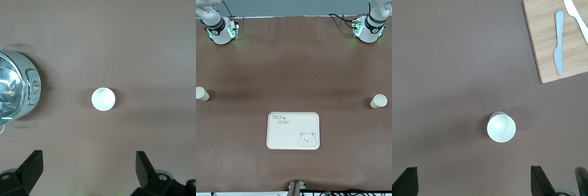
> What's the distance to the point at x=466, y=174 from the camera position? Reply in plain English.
Depth: 0.61 m.
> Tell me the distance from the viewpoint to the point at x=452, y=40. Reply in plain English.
The camera is 0.55 m from the point at x=452, y=40.
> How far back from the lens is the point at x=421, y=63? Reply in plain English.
Maybe 0.55 m.
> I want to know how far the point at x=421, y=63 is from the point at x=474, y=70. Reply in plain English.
Estimated: 0.15 m.
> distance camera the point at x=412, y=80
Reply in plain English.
I'd say 0.56 m.
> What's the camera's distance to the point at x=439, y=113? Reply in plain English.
Close to 0.58 m.
